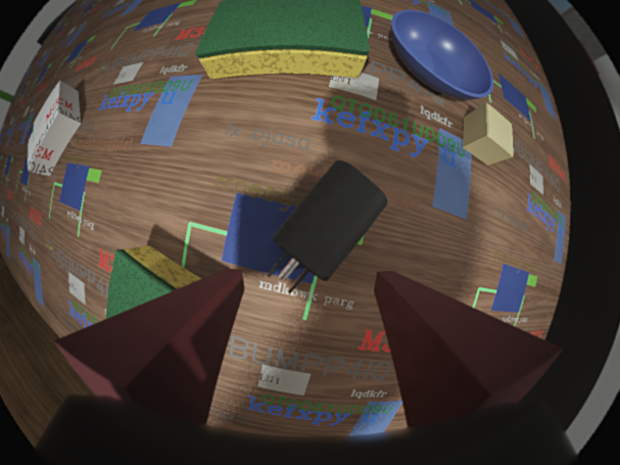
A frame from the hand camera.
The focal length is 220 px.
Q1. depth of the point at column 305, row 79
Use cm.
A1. 12.5 cm

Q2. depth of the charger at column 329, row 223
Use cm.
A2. 8.9 cm

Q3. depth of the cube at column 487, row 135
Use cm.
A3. 10.0 cm

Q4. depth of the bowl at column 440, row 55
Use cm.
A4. 12.5 cm

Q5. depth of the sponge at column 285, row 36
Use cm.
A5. 9.3 cm

